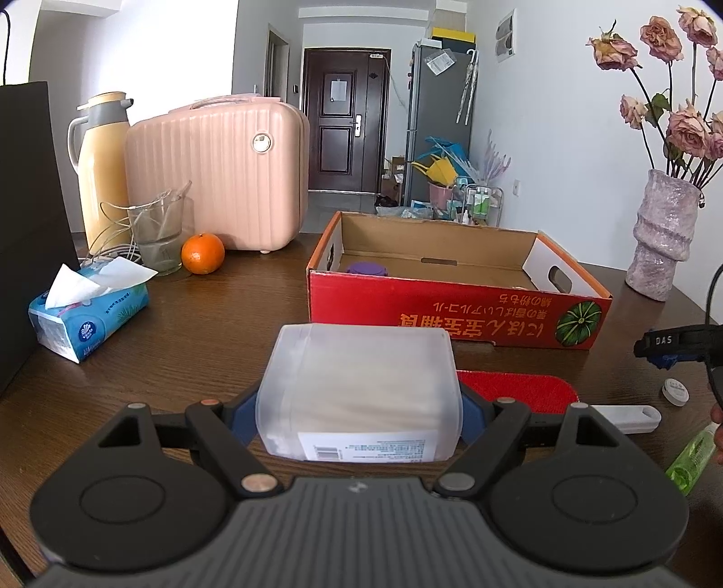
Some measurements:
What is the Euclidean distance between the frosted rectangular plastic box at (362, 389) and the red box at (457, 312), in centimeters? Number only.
20.9

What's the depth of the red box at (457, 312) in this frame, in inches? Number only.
12.2

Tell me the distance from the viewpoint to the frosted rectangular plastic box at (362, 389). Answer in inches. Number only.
4.9

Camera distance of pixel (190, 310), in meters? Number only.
0.360

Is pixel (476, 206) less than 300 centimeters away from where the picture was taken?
yep

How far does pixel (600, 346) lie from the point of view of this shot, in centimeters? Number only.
33.6

